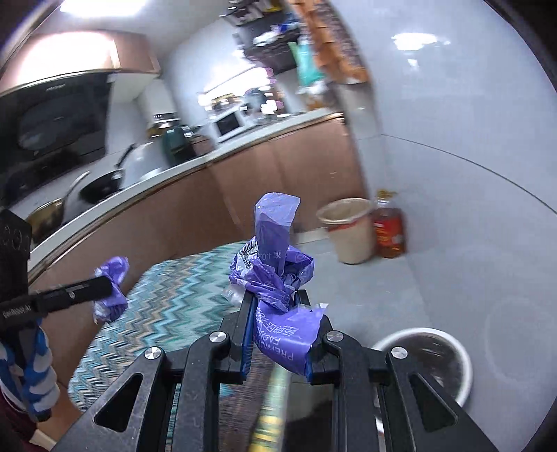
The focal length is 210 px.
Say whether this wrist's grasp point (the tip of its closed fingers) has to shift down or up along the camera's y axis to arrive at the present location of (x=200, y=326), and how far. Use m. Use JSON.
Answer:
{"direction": "down", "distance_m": 0.120}

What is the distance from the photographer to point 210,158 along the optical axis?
51.68 inches

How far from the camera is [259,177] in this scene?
1312 mm

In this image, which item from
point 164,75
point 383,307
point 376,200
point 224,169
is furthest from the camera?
point 164,75

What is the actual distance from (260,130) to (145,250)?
0.91 meters

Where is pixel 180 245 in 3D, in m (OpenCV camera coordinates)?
(-0.479, 0.017, 1.013)

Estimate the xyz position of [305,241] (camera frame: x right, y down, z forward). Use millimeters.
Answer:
(205, -3, 1470)

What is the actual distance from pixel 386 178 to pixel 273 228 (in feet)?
3.43

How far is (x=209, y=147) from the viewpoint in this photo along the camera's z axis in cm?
167.3

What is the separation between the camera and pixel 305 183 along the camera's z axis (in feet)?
4.12

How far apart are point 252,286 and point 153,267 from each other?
0.78 m

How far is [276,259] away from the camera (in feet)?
0.38

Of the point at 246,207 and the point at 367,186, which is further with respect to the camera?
the point at 246,207

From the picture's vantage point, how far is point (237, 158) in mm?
1280

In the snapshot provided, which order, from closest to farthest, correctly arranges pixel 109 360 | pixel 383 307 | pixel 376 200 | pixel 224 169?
pixel 109 360 < pixel 383 307 < pixel 376 200 < pixel 224 169

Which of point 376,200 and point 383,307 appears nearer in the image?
point 383,307

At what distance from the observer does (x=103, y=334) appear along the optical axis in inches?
17.24

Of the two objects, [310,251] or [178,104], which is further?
[178,104]

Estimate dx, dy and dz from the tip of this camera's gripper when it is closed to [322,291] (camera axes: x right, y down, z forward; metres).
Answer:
(0.228, 0.205, 0.887)

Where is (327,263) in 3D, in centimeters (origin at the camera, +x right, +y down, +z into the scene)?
(29.5, 11.8, 119.1)

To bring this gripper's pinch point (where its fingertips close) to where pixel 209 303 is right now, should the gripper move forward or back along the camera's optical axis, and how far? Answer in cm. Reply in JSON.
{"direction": "forward", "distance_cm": 28.9}

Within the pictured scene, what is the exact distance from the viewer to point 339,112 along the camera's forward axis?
0.97m

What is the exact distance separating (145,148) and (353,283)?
1.84 metres

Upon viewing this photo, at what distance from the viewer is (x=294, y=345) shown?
77mm

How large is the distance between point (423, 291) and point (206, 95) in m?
2.24

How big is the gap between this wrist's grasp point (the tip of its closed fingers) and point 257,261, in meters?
0.03

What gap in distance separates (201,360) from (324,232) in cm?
138.5
